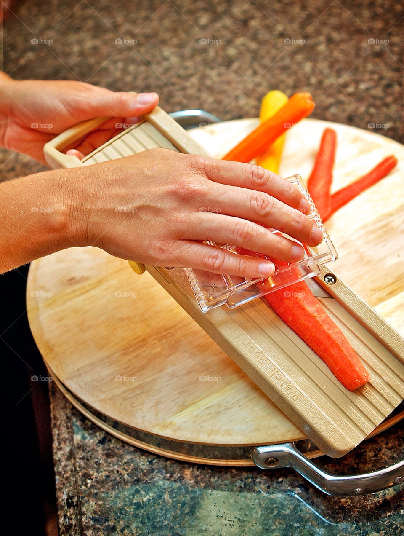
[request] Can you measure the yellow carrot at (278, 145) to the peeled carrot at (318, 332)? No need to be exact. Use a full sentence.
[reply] The distance from the yellow carrot at (278, 145) to the peeled carrot at (318, 332) is 21 cm.
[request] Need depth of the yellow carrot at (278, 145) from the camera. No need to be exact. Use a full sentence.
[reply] As far as I can tell, the yellow carrot at (278, 145) is 64 cm from the camera.
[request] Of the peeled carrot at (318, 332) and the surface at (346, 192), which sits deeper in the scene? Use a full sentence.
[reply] Of the peeled carrot at (318, 332) and the surface at (346, 192), the camera is farther from the surface at (346, 192).
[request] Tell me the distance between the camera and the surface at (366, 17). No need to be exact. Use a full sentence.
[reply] The camera sees the surface at (366, 17) at a depth of 86 cm.
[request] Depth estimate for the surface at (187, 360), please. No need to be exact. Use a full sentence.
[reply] Looking through the camera, the surface at (187, 360) is about 53 cm away.
